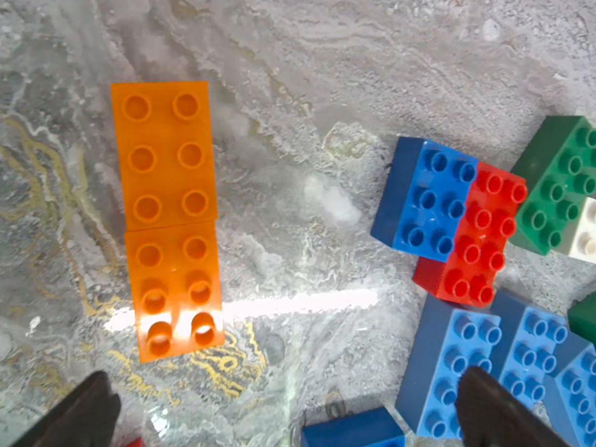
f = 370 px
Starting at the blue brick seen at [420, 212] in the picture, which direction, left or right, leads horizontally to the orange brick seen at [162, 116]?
left
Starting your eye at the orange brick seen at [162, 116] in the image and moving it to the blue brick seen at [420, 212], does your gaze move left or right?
right
